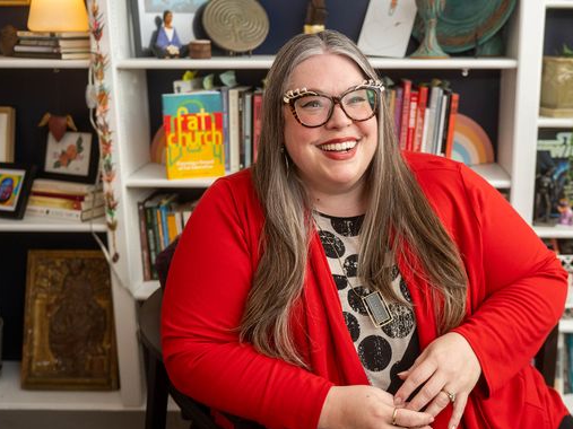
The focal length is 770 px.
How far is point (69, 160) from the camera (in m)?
2.59
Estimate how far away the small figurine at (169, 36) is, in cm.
234.2
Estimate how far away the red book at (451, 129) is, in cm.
241.2
